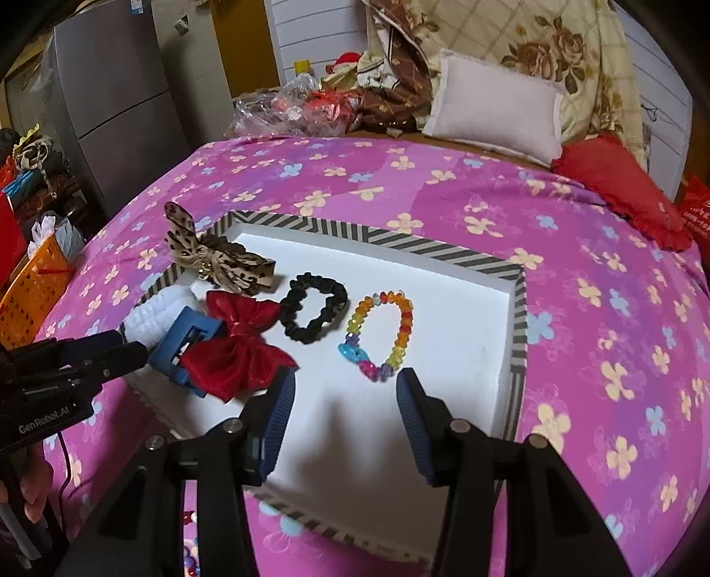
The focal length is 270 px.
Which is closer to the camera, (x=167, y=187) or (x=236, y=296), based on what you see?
(x=236, y=296)

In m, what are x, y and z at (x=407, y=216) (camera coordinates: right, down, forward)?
(0.078, -0.106, 0.310)

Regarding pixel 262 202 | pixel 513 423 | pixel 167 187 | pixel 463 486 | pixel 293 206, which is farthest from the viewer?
pixel 167 187

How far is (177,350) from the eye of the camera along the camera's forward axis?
0.634ft

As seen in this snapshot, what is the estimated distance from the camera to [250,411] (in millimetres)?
85

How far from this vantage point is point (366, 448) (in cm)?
15.6

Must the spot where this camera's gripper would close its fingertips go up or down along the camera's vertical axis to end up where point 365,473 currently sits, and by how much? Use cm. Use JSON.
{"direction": "down", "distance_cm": 6.9}

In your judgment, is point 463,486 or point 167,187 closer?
point 463,486

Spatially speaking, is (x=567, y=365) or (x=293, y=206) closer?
(x=567, y=365)

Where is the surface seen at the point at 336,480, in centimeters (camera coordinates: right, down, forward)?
(-0.4, 11.1, 14.4)

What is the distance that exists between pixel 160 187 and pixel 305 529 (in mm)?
765

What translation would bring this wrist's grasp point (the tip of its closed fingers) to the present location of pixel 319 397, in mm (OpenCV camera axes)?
(-17, 29, 53)

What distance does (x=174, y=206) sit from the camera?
213mm

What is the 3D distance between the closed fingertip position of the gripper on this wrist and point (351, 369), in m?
0.066

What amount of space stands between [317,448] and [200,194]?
1.679ft

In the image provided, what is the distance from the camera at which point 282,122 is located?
0.738 meters

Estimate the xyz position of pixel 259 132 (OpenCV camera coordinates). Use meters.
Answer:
(-0.252, -0.519, 0.680)

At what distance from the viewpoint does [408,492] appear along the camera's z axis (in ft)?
0.437

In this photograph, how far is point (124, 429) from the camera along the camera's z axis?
0.171 meters

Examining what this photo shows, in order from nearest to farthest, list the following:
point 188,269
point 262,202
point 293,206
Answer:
1. point 188,269
2. point 293,206
3. point 262,202

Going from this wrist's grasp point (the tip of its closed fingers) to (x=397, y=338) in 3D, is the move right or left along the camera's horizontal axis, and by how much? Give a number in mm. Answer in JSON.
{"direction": "right", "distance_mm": 40}

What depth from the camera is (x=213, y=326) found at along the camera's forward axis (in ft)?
0.664

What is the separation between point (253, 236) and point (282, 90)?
2.568 feet

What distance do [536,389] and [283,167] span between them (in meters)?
0.518

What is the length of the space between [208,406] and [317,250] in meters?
0.186

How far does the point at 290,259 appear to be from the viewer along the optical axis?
281 millimetres

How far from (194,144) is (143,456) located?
6.088 ft
